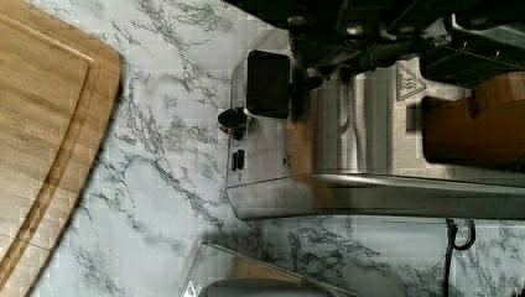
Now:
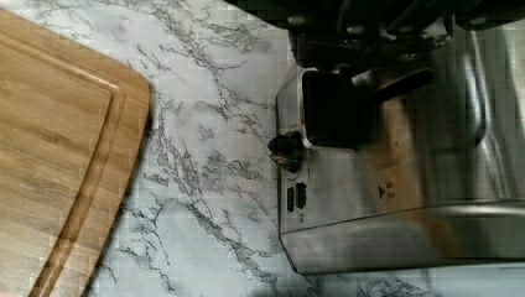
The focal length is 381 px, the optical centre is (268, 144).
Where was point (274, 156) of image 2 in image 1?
[222, 126]
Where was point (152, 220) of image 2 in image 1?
[121, 172]
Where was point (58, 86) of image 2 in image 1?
[43, 57]
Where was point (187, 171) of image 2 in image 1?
[152, 133]
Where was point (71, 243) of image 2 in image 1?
[54, 187]
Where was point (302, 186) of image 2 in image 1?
[242, 152]
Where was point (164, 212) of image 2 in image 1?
[131, 166]
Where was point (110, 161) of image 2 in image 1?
[86, 123]
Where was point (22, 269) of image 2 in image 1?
[16, 205]
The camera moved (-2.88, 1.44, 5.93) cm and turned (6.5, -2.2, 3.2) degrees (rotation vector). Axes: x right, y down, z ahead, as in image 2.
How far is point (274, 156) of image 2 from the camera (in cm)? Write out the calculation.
Same point in image 1: (222, 126)
Lens distortion: small
With the camera's turn undone = (222, 126) rotated by (-6.5, 2.2, -3.2) degrees = (237, 171)
Disparity in x = 237 - 274 = -37 px
Pixels from centre = 237 - 268 = -31 px
Depth = (focal length * move right - pixels from centre * move ahead) / disparity = (381 * (-2.88) - (-31) * 5.93) / (-37) = (-1097.28 - (-183.83)) / (-37) = -913.45 / (-37) = 24.7 cm
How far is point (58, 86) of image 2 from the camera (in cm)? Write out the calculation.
Same point in image 1: (43, 57)
Lens distortion: small
With the camera's turn undone = (43, 57) rotated by (-6.5, 2.2, -3.2) degrees = (63, 115)
Disparity in y = 115 - 86 = 29 px
Pixels from centre = 115 - 144 = -29 px
Depth = (focal length * move down - pixels from centre * move ahead) / disparity = (381 * 1.44 - (-29) * 5.93) / 29 = (548.64 - (-171.97)) / 29 = 720.61 / 29 = 24.8 cm
